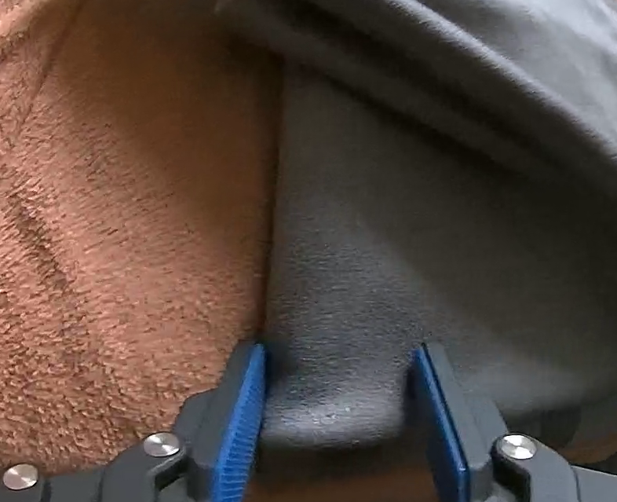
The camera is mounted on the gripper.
<question>For this image, determine the depth of the point at [520, 408]. I need it in metres. Leave out the unit.</question>
<answer>0.119</answer>
<question>For this image, determine the depth of the point at [1, 433]. I need it in metres. Leave out the unit.</question>
<answer>0.078</answer>
<question>For this image, determine the depth of the point at [96, 115]. I need it in metres. Leave out the unit.</question>
<answer>0.097</answer>
<question>For this image, determine the depth of the point at [377, 210]. I need it in metres. Leave out the unit.</question>
<answer>0.114</answer>
<question>For this image, determine the depth of the point at [148, 5]. I need it in metres. Leave out the unit.</question>
<answer>0.107</answer>
<question>For this image, determine the depth of the point at [386, 27]. I need it in metres. Leave out the unit.</question>
<answer>0.101</answer>
